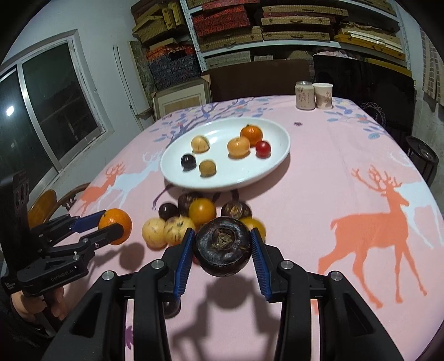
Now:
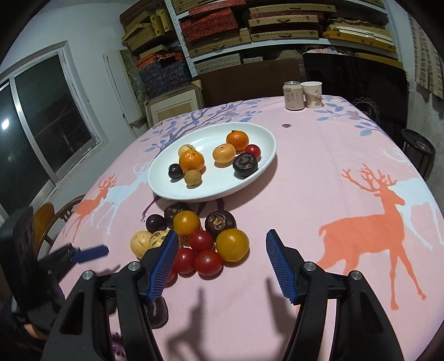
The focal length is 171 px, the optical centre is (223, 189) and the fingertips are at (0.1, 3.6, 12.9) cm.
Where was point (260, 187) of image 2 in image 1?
[275, 180]
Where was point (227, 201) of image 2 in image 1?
[241, 192]
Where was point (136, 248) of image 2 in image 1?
[148, 234]
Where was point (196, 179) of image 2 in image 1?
[210, 169]
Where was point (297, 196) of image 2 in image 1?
[309, 190]
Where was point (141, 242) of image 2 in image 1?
[154, 228]
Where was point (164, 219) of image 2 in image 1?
[177, 208]
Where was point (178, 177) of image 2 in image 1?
[191, 166]
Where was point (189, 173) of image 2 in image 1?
[203, 164]
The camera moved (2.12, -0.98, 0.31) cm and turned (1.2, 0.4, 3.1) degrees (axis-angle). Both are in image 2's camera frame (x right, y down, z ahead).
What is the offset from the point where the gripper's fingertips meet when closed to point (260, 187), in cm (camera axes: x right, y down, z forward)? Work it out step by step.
In image 1: (275, 180)
Lens distortion: too large to triangulate
Estimated depth ≈ 26.4 cm
Right of the camera ≈ 5.9 cm
Down from the camera ≈ -0.3 cm
Offset = (right, down, depth) − fingertips = (5.9, -0.3, 26.4) − (0.1, 3.6, 12.9) = (5.8, -3.9, 13.5) cm
Between the fingers? no
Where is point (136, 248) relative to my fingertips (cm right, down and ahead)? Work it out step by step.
In image 1: (148, 234)
Lens distortion: too large to triangulate
Estimated depth ≈ 20.1 cm
Right of the camera ≈ -11.8 cm
Down from the camera ≈ 8.0 cm
Offset = (right, down, depth) − fingertips = (-11.8, 8.0, 20.1) − (0.1, 3.6, 12.9) = (-11.9, 4.4, 7.2) cm
Between the fingers? no
